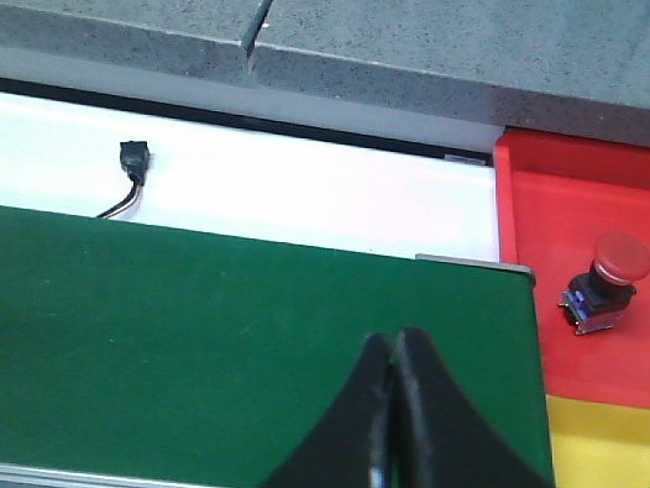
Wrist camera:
fingertip plane to the yellow tray at pixel column 593, row 450: 0.213 m
sideways alignment to the yellow tray at pixel column 593, row 450: right: 0.123 m
measured fingertip distance to the red button at pixel column 608, row 282: 0.320 m
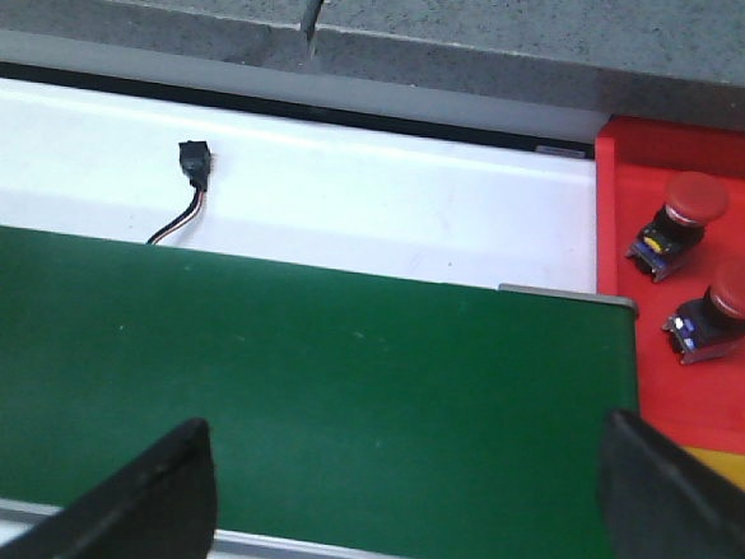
fingertip plane to the glossy red tray at pixel column 688, row 405: 0.245 m
sideways alignment to the glossy red tray at pixel column 688, row 405: right: 0.172 m
measured fingertip distance to the smooth green belt at pixel column 320, row 396: 0.210 m
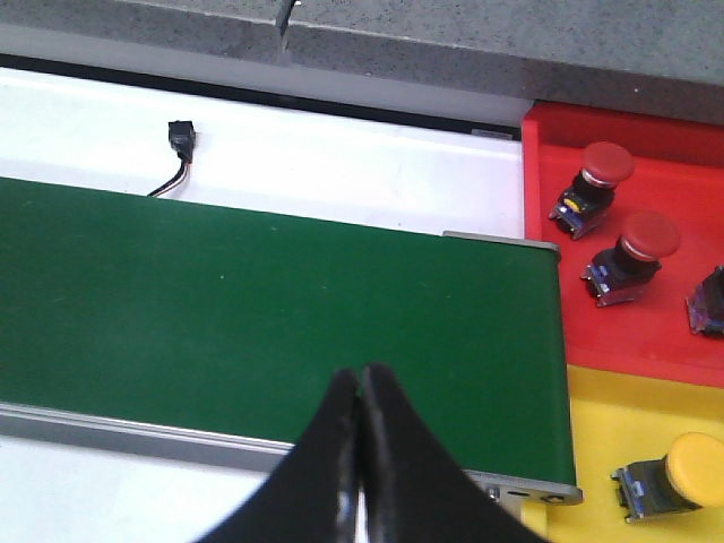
fingertip plane to the belt: 0.208 m
sideways alignment to the belt: left: 0.049 m
measured fingertip distance to the yellow tray at pixel column 632, row 430: 0.322 m
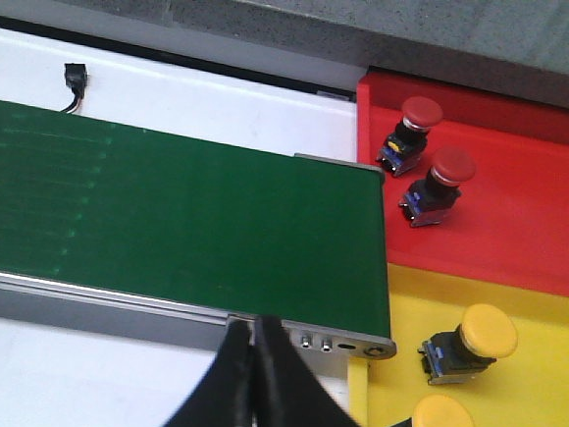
fingertip plane to the red tray at pixel column 510, row 226: 0.351 m
sideways alignment to the red tray at pixel column 510, row 226: right: 0.248 m
